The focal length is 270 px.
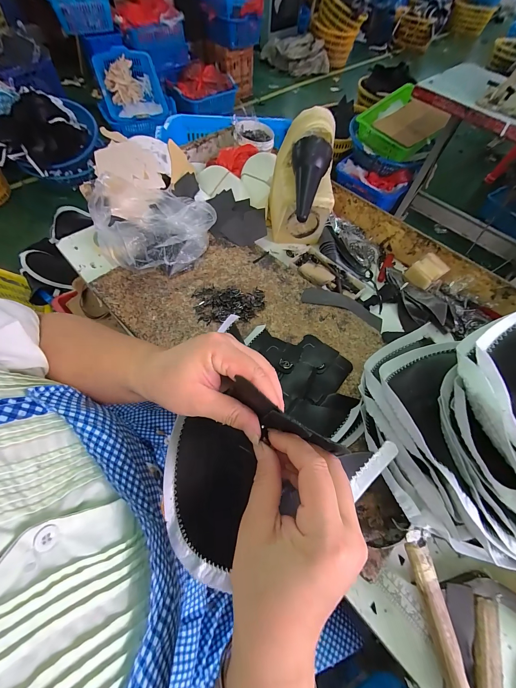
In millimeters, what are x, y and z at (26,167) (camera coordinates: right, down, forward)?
(-1218, -929, 1414)

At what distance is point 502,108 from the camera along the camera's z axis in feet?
2.931

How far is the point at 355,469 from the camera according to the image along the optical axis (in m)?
0.264

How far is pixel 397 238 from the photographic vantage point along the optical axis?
1.831 feet

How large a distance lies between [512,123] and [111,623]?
146.1 cm

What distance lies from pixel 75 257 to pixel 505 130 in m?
1.348

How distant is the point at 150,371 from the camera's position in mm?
212

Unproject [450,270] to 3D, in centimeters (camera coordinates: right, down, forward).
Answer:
(36.6, -14.1, 51.1)

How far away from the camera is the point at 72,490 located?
182mm

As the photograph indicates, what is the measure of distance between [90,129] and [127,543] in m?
2.124

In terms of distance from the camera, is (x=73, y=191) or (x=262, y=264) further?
(x=73, y=191)

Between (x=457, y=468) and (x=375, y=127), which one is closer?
(x=457, y=468)

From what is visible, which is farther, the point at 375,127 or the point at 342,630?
the point at 375,127

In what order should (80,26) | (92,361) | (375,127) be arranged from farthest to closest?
1. (80,26)
2. (375,127)
3. (92,361)

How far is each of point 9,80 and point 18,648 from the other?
230.2 cm

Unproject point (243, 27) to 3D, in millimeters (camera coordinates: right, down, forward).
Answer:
(-90, -1932, 1642)

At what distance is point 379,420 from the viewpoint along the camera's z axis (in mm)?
298

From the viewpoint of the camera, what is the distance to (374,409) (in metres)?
0.308

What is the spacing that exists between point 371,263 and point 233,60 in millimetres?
2345

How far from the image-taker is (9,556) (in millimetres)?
143

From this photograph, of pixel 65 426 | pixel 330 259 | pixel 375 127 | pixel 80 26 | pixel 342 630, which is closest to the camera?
pixel 65 426

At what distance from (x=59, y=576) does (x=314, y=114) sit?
2.033ft

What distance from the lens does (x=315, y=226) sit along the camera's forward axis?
0.546 meters
